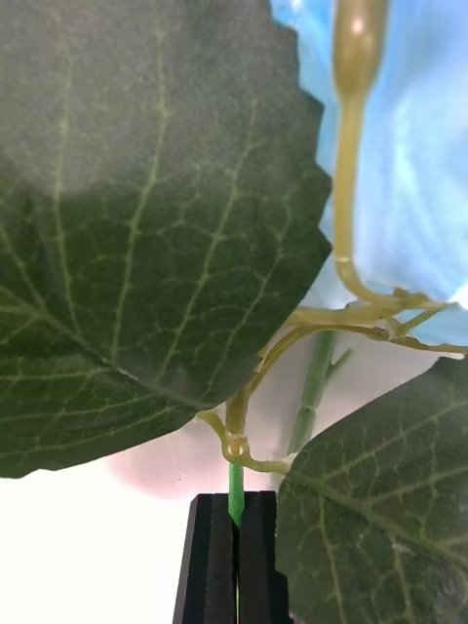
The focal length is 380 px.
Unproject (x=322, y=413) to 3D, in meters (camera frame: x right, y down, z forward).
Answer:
(0.029, 0.031, 0.119)

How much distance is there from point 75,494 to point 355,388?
10.3cm

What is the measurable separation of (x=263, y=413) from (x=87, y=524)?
0.248 feet

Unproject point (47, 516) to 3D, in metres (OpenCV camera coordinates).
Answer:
(-0.065, 0.073, 0.136)

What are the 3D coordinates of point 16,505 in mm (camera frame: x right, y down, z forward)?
(-77, 70, 138)

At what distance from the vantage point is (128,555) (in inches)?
5.23

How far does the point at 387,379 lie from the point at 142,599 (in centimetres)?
11.4

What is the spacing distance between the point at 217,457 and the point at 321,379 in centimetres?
4.2

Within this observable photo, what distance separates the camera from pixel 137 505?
131 millimetres

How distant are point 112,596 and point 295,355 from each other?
10.9 centimetres

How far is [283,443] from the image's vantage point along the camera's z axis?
122 mm

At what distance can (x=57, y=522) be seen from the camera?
0.446 feet

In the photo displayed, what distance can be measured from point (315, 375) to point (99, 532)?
0.094 metres

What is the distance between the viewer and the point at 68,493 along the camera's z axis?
0.134m

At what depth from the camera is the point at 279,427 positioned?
4.79 inches

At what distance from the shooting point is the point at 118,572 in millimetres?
134

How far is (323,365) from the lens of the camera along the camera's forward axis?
118 millimetres

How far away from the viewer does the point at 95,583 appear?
13.6 cm
